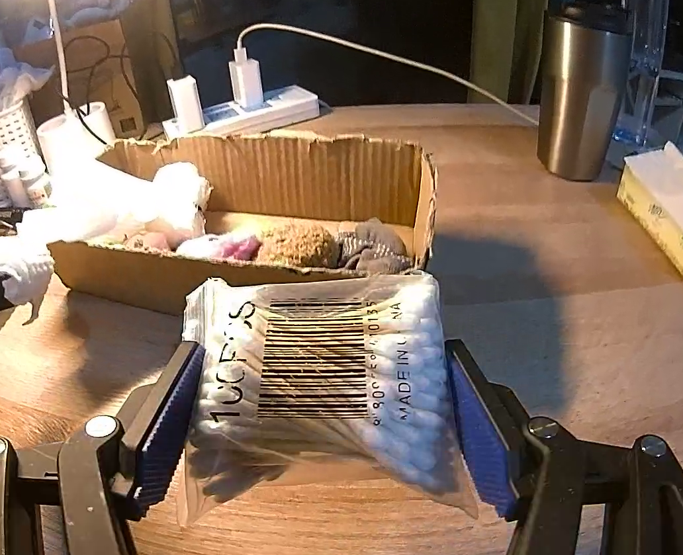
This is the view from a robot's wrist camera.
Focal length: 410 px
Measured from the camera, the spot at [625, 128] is 397 millimeters away.
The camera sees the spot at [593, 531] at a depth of 137 millimeters.
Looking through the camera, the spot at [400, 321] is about 111 millimeters away.
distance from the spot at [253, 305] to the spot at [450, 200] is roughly 257 millimeters
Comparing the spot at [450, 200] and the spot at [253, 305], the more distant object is the spot at [450, 200].
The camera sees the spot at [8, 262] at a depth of 109 millimeters.
